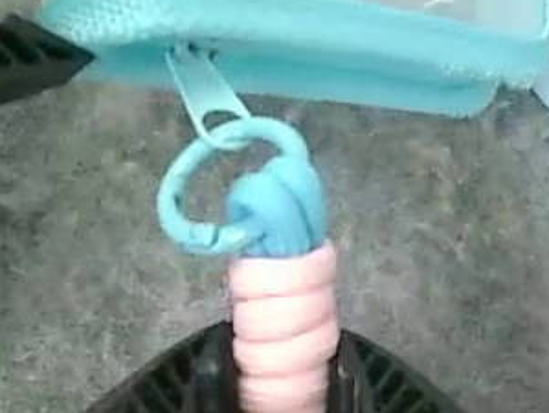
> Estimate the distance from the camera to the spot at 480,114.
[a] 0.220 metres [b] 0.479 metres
[a]
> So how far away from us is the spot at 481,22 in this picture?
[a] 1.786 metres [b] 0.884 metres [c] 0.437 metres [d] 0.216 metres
[d]
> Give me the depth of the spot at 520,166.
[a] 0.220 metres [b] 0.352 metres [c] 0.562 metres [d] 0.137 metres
[a]
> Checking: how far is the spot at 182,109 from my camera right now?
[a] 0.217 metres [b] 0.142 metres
[a]
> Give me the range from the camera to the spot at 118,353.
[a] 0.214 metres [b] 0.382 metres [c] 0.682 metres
[a]
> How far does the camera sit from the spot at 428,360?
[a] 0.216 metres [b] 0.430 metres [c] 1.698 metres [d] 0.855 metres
[a]
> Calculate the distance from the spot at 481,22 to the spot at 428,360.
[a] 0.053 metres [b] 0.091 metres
[b]
